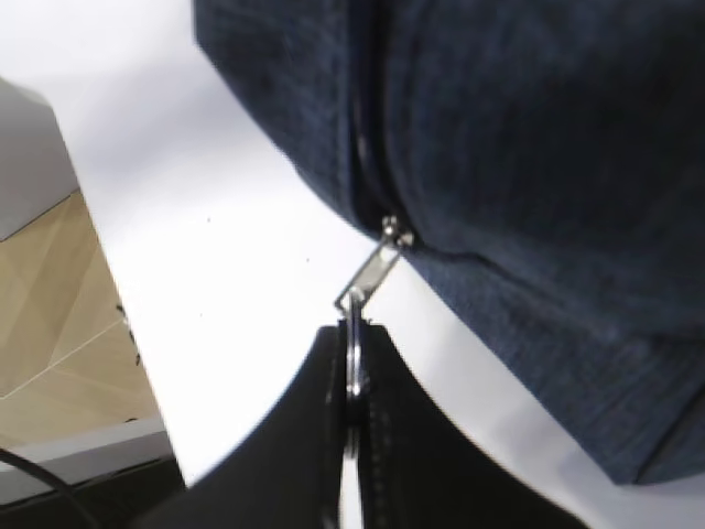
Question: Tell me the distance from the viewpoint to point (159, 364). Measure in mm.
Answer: Roughly 209 mm from the viewpoint.

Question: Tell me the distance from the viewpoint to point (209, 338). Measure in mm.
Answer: Roughly 207 mm from the viewpoint.

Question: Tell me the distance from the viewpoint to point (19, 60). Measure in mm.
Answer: Roughly 309 mm from the viewpoint.

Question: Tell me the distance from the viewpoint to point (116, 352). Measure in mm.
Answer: Roughly 1151 mm from the viewpoint.

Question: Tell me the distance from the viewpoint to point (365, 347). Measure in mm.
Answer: Roughly 102 mm from the viewpoint.

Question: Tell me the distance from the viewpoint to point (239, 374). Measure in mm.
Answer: Roughly 198 mm from the viewpoint.

